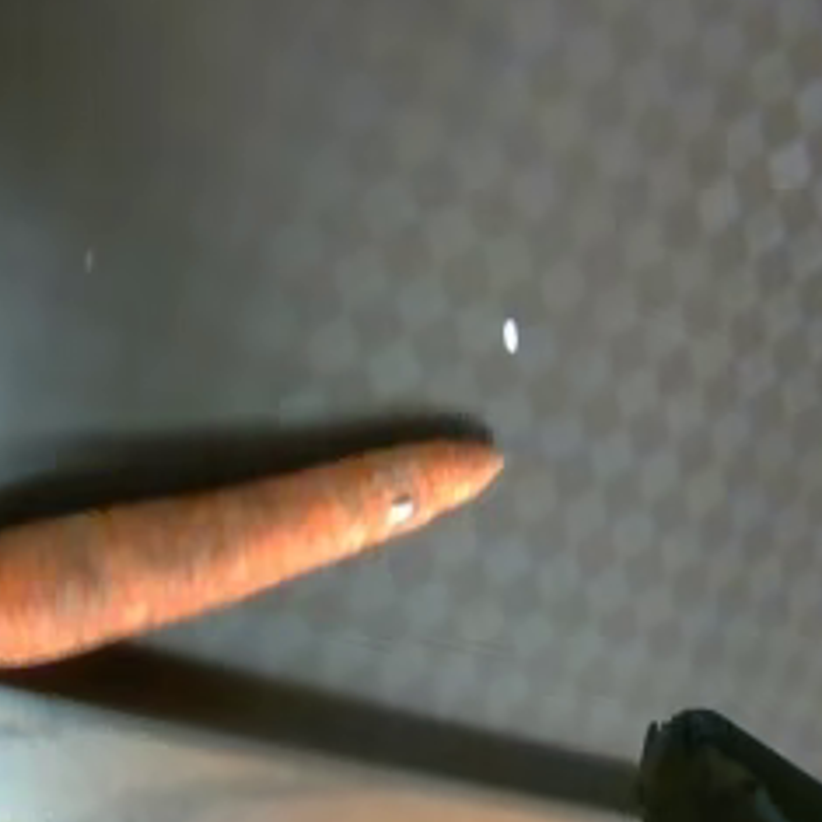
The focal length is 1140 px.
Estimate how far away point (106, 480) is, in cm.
25.3
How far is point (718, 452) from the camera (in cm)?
31.5
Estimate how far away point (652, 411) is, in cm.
30.3
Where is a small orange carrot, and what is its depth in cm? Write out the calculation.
Location: (89, 578)
Edge pixels: (214, 492), (241, 601)
Size in the image = √((241 − 214)² + (601 − 492)²) = 112 px
Actual size ≈ 2.4 cm
Distance = focal length × actual size / size in the image = 1140 × 2.4 / 112 = 24.4 cm
